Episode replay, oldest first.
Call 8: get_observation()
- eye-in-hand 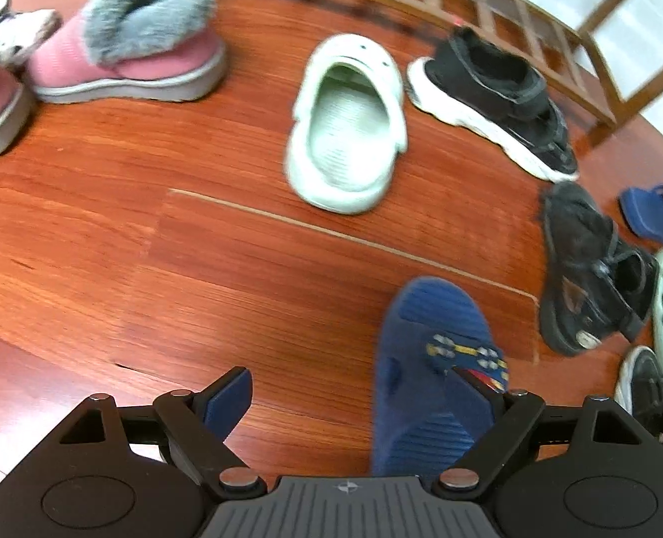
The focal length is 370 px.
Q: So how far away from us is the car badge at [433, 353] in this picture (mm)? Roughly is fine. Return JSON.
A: {"result_mm": 193}
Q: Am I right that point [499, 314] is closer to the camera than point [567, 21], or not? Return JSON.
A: {"result": true}
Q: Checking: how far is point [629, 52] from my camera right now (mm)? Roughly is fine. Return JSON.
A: {"result_mm": 407}
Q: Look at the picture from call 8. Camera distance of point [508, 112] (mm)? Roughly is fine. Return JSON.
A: {"result_mm": 272}
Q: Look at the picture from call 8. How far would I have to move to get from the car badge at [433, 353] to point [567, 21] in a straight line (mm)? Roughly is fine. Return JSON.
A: {"result_mm": 608}
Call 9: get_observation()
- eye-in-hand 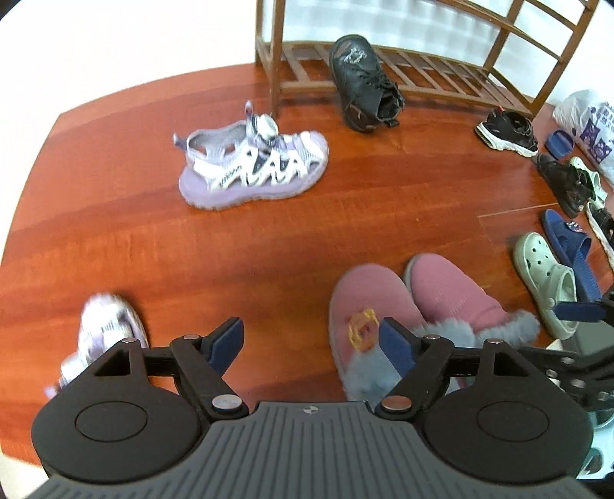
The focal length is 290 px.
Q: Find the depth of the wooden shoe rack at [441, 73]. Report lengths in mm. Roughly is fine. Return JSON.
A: {"result_mm": 524}
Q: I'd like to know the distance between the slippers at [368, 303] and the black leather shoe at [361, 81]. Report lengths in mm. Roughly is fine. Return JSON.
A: {"result_mm": 320}
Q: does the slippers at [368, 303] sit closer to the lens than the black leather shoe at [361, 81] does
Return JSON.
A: {"result": true}
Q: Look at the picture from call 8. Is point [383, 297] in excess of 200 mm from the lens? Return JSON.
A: {"result": true}
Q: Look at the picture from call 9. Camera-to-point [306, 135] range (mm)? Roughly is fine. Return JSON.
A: {"result_mm": 358}
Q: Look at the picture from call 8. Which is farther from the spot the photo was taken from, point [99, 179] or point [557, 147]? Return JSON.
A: {"result": "point [557, 147]"}
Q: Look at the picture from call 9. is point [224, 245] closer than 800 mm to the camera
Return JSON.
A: {"result": true}
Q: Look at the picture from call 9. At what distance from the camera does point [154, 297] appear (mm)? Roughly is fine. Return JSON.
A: {"result_mm": 290}
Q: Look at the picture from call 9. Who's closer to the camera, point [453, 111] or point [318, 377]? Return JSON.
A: {"result": "point [318, 377]"}
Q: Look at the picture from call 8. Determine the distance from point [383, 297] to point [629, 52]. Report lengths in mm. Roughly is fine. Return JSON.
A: {"result_mm": 646}
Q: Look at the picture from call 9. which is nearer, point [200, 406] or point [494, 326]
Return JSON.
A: {"result": "point [200, 406]"}
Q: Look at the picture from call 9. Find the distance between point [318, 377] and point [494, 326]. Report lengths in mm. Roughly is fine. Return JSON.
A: {"result_mm": 180}
